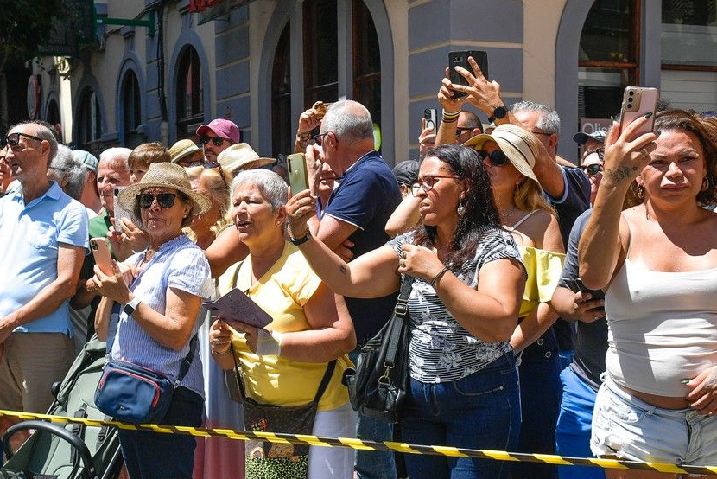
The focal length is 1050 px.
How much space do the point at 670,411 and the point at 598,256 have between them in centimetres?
53

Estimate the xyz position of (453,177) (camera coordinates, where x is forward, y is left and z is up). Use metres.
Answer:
(3.63, -0.33, 0.21)

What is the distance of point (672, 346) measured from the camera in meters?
3.18

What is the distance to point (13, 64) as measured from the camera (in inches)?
991

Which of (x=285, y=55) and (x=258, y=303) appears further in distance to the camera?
(x=285, y=55)

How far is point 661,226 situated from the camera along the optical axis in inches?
131

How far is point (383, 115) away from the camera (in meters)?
10.6

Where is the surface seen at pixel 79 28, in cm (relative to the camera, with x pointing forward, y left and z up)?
(1890, 500, 376)

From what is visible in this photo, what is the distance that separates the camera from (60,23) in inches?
754

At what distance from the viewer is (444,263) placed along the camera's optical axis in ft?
12.0

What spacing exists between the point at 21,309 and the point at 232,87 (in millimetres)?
9102

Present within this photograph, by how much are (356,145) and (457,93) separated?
54 cm

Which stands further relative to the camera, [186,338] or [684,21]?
[684,21]

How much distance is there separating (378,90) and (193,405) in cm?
723

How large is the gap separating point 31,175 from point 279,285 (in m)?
2.05

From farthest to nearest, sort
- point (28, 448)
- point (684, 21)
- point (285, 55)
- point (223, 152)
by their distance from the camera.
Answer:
point (285, 55)
point (684, 21)
point (223, 152)
point (28, 448)

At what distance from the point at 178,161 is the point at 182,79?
974 centimetres

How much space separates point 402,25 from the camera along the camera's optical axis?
10.4 m

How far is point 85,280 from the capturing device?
18.2 ft

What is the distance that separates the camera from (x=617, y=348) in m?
3.34

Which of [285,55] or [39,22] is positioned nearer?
[285,55]

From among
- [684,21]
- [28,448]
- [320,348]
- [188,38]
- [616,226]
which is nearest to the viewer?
[616,226]

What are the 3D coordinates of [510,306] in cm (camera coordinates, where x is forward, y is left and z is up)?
(346, -50, -22)
